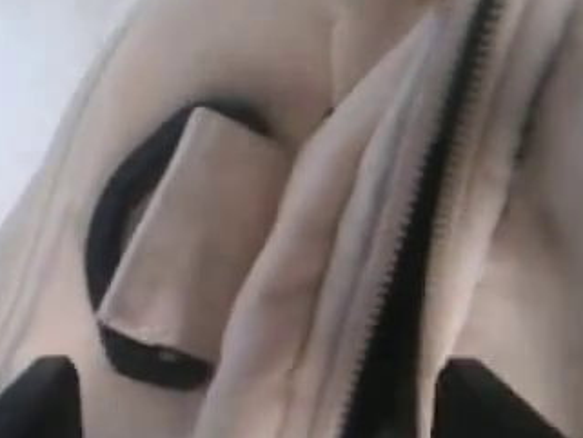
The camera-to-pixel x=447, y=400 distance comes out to 11 cm.
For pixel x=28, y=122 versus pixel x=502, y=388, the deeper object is pixel x=28, y=122.
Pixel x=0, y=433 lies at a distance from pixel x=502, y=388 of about 6 cm.
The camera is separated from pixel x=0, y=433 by 9 cm.
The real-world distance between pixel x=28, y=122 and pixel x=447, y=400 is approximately 37 cm.
